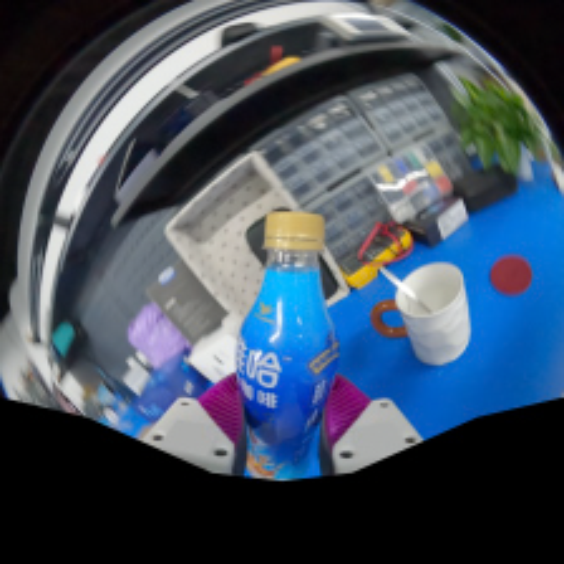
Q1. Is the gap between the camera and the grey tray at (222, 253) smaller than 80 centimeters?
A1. yes

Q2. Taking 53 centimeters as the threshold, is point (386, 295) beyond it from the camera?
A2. no

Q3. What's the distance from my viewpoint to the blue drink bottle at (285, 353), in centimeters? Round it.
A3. about 9 centimeters

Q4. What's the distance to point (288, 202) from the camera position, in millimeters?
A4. about 387 millimeters

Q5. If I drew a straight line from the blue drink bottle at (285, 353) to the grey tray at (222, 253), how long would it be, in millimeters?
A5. about 454 millimeters

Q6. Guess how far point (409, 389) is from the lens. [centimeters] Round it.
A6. about 20 centimeters

